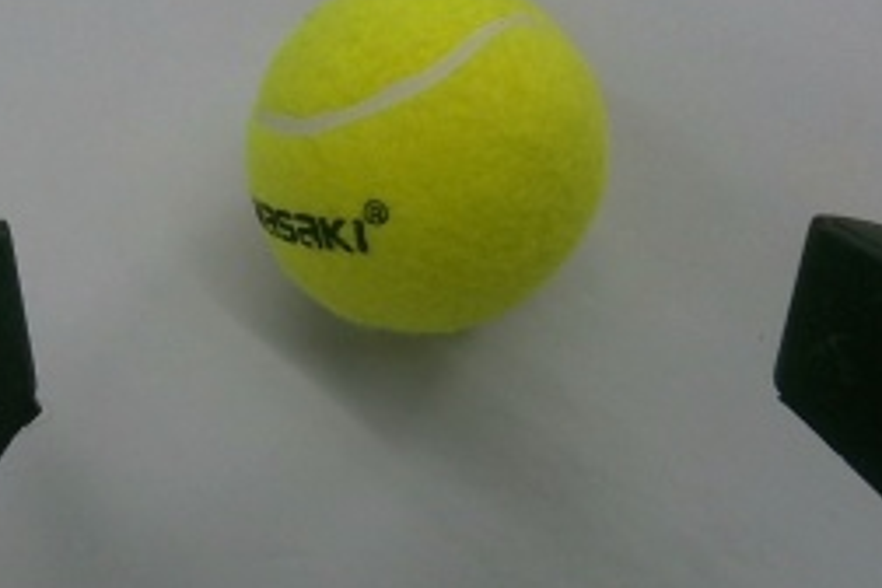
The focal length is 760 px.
How wide is the ball near 432,152 from the gripper's point of view, in millimeters?
61 mm
